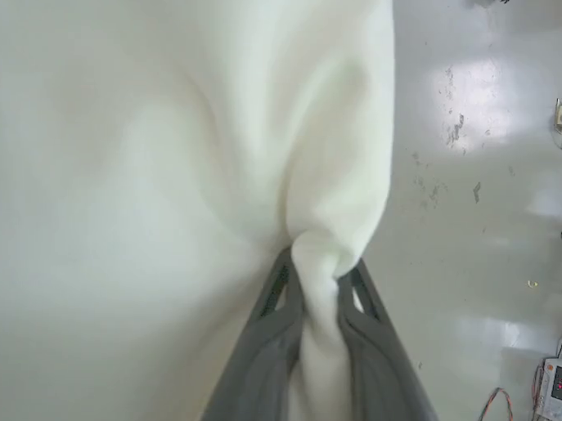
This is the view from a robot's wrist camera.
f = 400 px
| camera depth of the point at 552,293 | 158.8 centimeters. |
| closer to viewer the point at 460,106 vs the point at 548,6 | The point at 460,106. |
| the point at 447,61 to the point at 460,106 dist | 12.3 centimeters. |
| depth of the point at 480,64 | 105.7 centimeters. |
